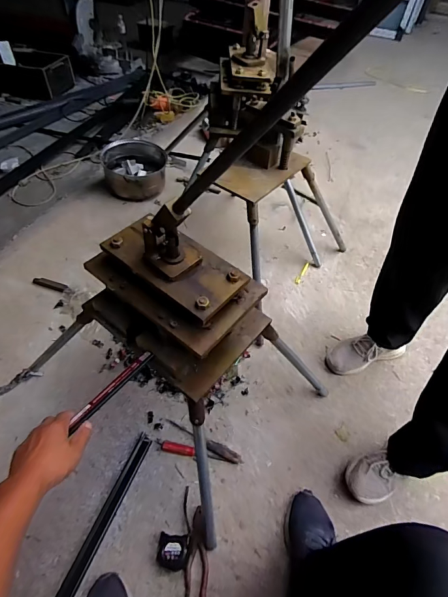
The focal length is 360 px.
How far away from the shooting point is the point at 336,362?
1.125m

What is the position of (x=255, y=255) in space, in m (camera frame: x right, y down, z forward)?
(0.093, -0.131, 1.092)

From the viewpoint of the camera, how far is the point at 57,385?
107.1 centimetres

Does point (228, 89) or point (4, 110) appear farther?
point (4, 110)

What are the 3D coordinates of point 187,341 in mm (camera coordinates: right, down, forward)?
(-66, 77, 650)

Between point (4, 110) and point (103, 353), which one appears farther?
point (4, 110)

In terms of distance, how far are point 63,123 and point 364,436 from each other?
227.1 cm

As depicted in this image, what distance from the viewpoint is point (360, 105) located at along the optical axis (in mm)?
2316

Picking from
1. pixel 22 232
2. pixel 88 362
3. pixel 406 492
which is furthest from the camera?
pixel 22 232

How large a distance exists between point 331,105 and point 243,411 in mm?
2090

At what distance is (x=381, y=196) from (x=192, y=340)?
1.430 metres

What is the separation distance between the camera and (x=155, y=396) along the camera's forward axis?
106.6cm

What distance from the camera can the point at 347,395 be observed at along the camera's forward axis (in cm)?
109.2

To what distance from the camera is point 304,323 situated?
1.253m

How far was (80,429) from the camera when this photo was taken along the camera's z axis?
61.1 centimetres

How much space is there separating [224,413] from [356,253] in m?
0.875

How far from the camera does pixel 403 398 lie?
1095 millimetres

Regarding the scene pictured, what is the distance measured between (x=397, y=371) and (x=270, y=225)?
77.8 cm

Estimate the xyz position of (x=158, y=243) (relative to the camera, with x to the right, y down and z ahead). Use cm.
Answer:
(-12.4, -10.3, 68.6)

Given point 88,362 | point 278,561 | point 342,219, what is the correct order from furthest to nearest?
1. point 342,219
2. point 88,362
3. point 278,561

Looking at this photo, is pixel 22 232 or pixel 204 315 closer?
pixel 204 315

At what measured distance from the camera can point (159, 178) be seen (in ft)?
5.177

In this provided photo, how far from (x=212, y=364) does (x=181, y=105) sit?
2.029m
